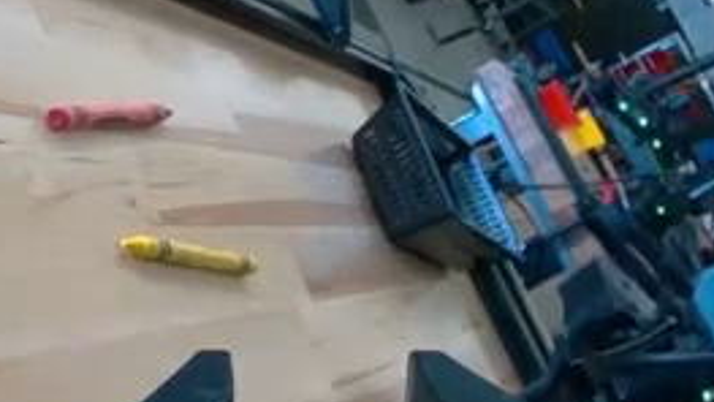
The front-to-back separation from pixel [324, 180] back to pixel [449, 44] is 4562 mm.
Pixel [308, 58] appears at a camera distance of 669 mm.
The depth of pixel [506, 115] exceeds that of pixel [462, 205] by 1268 mm.
